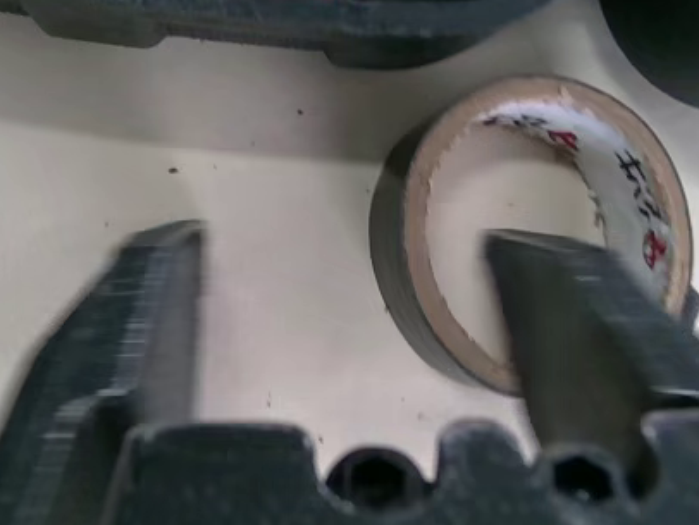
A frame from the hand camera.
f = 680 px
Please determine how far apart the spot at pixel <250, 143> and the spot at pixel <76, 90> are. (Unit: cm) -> 2.9 centimeters.
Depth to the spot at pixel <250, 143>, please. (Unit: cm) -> 11.4 centimeters.
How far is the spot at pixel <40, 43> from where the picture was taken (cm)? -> 10.6 centimeters.
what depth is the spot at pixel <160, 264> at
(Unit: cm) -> 9.6 centimeters.
